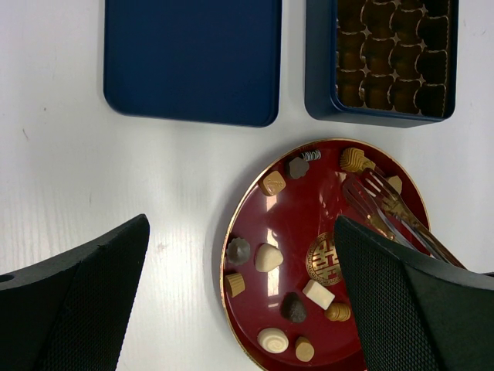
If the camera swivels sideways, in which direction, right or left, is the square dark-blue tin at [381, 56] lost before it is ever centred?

Left.

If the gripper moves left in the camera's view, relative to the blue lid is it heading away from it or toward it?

Toward it.

